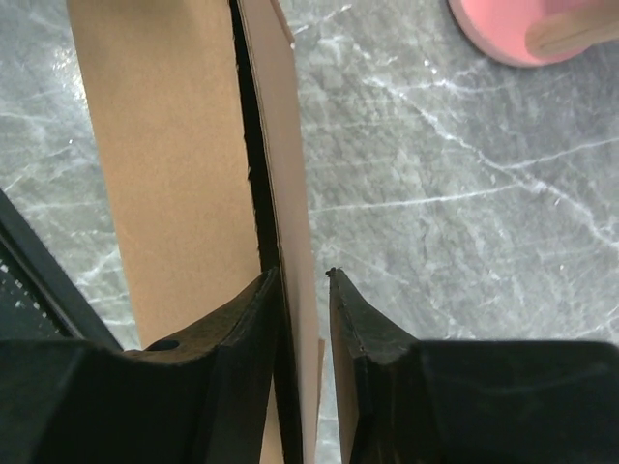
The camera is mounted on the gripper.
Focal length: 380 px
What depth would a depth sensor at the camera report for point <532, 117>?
Approximately 37.1 cm.

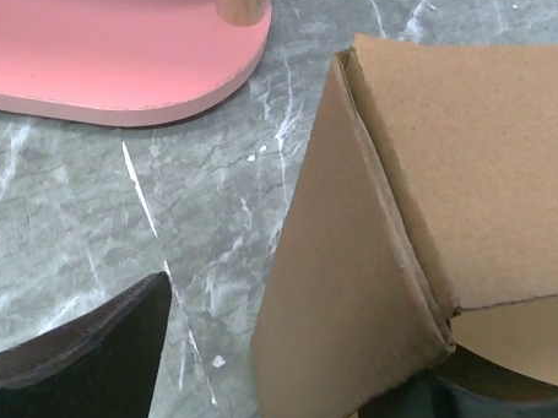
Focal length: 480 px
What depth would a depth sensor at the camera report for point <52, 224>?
Approximately 25.4 cm.

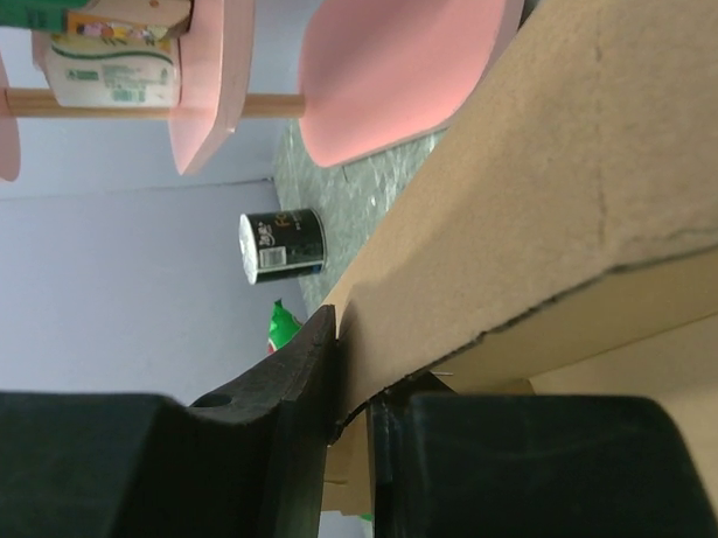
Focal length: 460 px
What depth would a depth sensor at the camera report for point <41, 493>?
Approximately 3.0 cm.

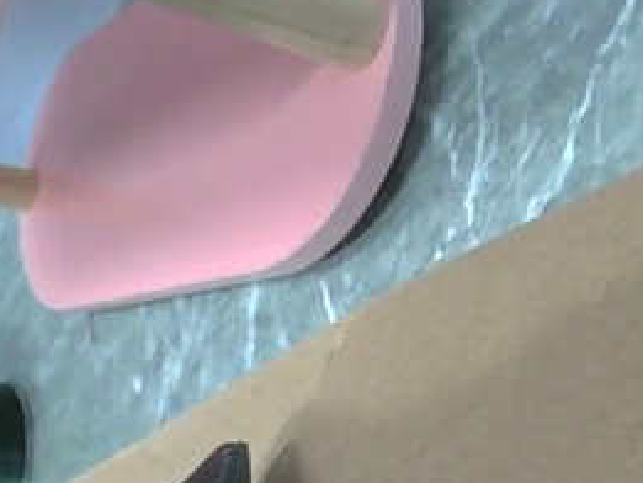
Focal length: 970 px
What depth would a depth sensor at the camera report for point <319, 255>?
Approximately 42.8 cm.

